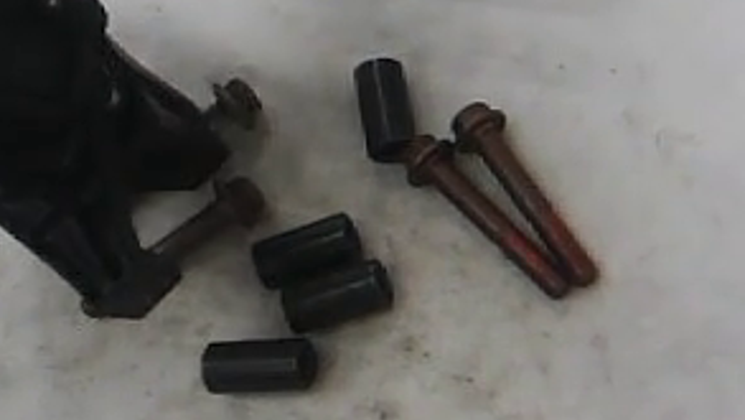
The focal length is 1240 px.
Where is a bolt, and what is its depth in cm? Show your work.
Location: (481, 123)
Edges: (463, 110), (597, 267)
Span in the image = √((597 - 463)² + (267 - 110)²) = 206 px
True span ≈ 7.2 cm
Depth = focal length · true span / span in the image = 1240 · 7.2 / 206 = 43.3 cm
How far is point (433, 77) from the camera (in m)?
0.451
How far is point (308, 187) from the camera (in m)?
0.448
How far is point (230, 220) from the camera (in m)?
0.441
